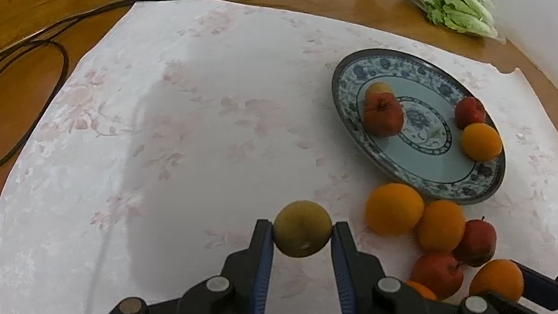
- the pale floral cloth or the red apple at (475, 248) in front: The red apple
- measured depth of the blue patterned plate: 22 cm
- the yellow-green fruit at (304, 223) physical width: 2 cm
